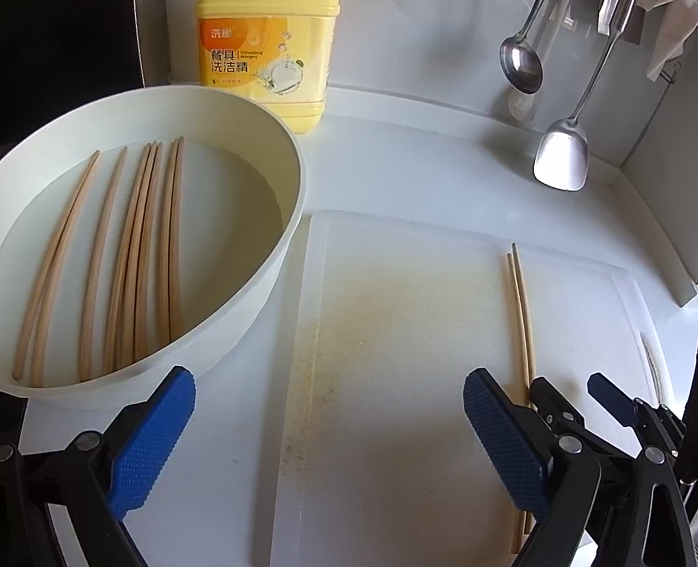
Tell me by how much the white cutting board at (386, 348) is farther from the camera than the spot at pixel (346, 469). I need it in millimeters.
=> 47mm
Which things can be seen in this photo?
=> A white basin, chopsticks, a cutting board, a yellow detergent container, hanging metal utensils and black gripper parts with blue pads are in view.
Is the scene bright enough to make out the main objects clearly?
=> Yes, it's well lit
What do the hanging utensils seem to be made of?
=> Shiny metal, likely stainless steel
